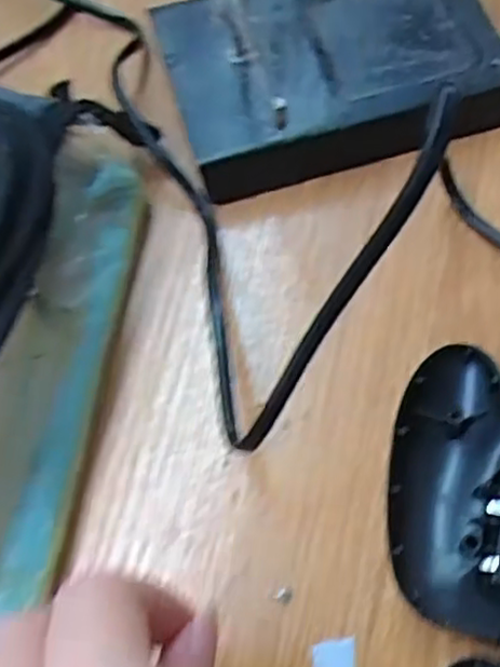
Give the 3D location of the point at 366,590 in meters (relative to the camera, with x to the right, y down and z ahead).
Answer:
(0.036, 0.080, 0.222)

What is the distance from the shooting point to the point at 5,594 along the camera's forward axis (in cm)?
22.3

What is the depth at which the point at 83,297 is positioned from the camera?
271mm

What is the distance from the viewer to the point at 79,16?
13.93 inches

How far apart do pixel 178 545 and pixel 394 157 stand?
169 millimetres

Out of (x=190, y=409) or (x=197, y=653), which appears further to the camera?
(x=190, y=409)

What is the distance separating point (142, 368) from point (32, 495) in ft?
0.186

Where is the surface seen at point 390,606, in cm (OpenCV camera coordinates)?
(4.3, 8.4, 21.8)

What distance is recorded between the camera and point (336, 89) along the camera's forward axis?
0.972ft

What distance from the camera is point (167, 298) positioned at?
0.283 metres

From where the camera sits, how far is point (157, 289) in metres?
0.286

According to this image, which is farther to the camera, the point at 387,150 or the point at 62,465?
the point at 387,150

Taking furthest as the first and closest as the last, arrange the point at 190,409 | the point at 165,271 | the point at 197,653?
the point at 165,271 > the point at 190,409 > the point at 197,653

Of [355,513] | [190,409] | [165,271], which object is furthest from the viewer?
[165,271]

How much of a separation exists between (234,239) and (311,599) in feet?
0.448

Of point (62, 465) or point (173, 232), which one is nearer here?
point (62, 465)

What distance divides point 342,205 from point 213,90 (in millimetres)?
64

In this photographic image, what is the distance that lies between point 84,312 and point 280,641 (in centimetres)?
12.8

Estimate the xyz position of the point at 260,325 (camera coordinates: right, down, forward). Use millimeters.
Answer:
(5, -2, 275)

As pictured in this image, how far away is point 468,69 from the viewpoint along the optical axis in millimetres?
292

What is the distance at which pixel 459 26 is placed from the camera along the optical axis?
30.5 cm

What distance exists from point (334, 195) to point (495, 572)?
0.156 metres

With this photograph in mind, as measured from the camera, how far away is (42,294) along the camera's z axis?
0.264 metres
